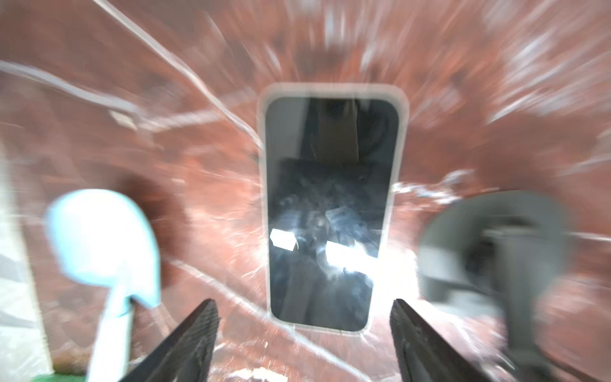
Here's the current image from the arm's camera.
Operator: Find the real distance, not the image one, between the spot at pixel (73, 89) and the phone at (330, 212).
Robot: 17.4 centimeters
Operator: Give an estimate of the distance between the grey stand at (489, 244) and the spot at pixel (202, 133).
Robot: 18.1 centimeters
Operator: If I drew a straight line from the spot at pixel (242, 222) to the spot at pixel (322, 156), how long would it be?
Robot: 7.0 centimeters
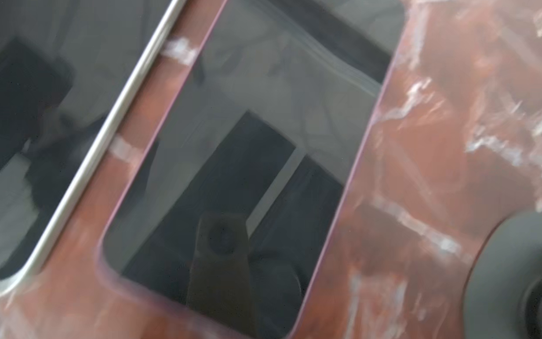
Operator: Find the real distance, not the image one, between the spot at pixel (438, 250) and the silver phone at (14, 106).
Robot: 16.4 centimeters
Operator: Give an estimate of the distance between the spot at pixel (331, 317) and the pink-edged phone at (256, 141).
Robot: 6.8 centimeters
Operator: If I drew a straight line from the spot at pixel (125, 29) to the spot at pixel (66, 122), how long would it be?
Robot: 3.8 centimeters
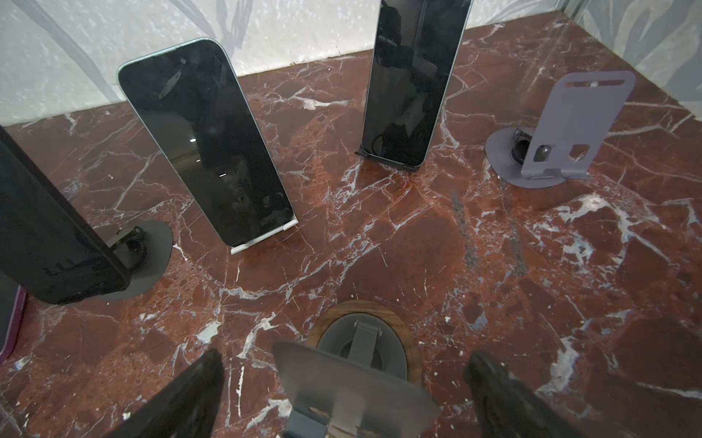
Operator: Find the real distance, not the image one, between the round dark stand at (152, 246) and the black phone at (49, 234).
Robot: 9.2 centimeters
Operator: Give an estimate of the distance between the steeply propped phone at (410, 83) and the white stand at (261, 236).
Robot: 19.4 centimeters
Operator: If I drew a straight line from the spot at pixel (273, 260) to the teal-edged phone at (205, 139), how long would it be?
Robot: 11.8 centimeters
